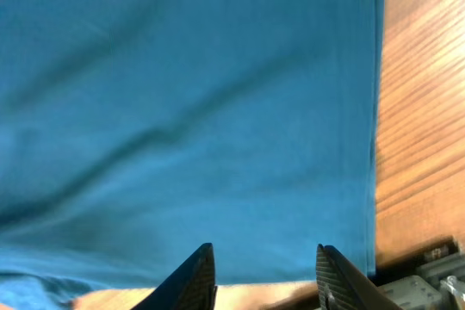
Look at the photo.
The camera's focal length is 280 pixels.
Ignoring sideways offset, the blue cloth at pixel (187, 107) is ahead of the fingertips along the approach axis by 15.4 cm.
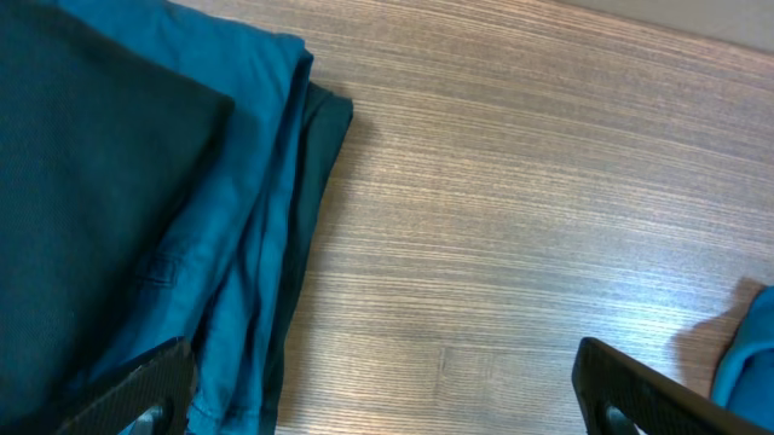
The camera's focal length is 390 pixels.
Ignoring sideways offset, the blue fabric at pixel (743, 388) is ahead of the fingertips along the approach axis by 14.0 cm.
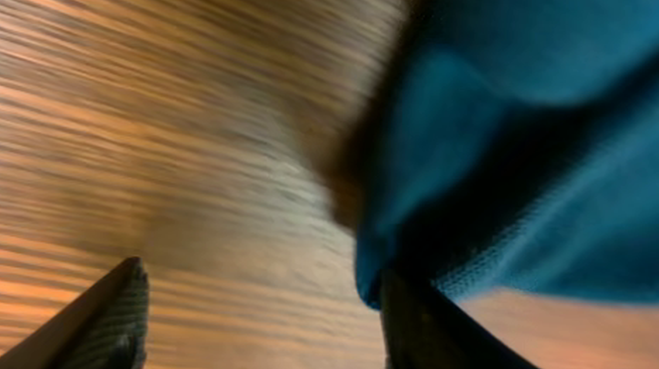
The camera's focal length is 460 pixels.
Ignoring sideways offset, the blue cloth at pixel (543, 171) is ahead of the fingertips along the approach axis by 0.6 cm.
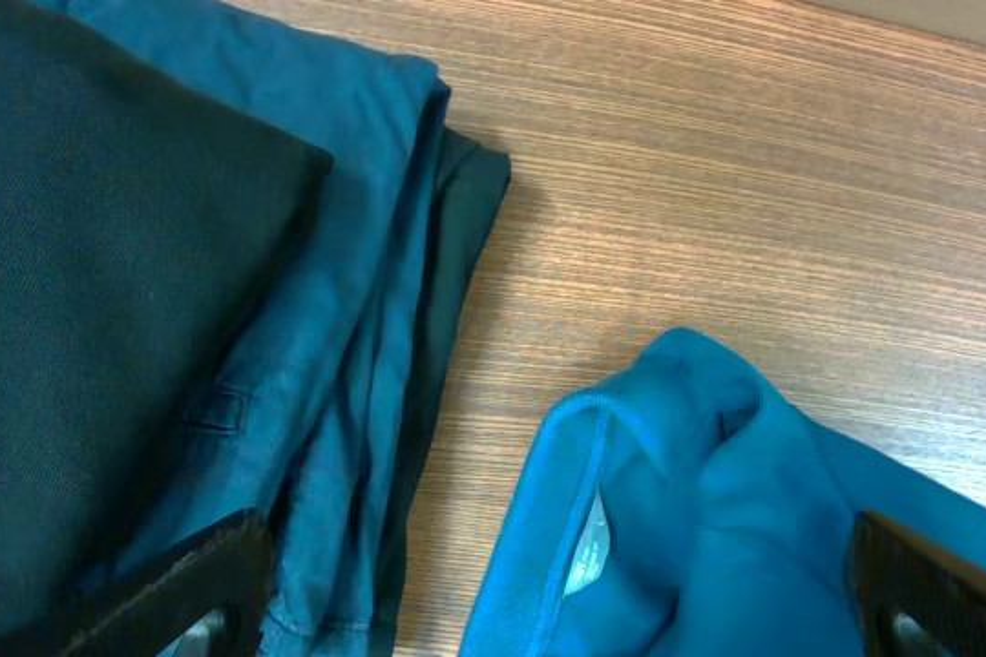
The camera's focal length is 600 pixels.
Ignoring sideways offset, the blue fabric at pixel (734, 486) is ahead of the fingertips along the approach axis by 13.3 cm.
